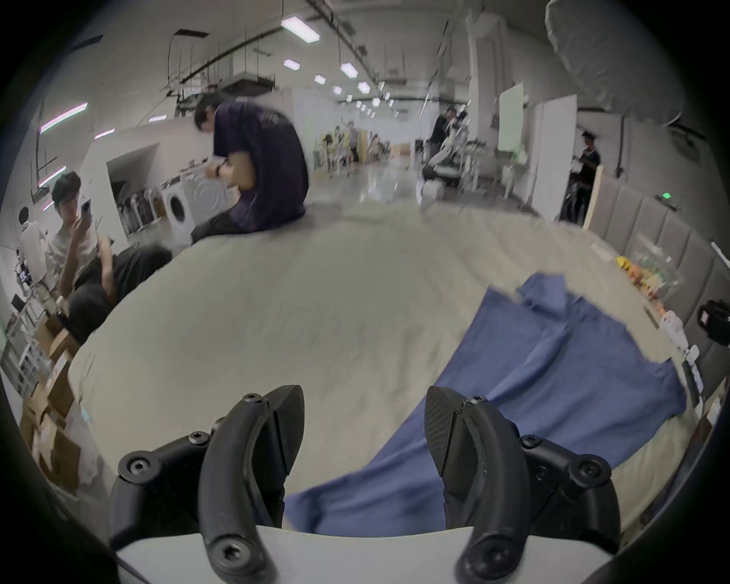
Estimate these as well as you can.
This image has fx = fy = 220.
depth to the spot at <435, 192> (mm): 2773
camera range to the spot at <396, 392> (mm): 277
depth at the spot at <379, 234> (mm): 681
estimated depth of the spot at <504, 140> (mm): 2841
far object the spot at <215, 238> vs the spot at <464, 444>: spot at <215, 238>
the spot at <211, 316> range from camera (mm): 408
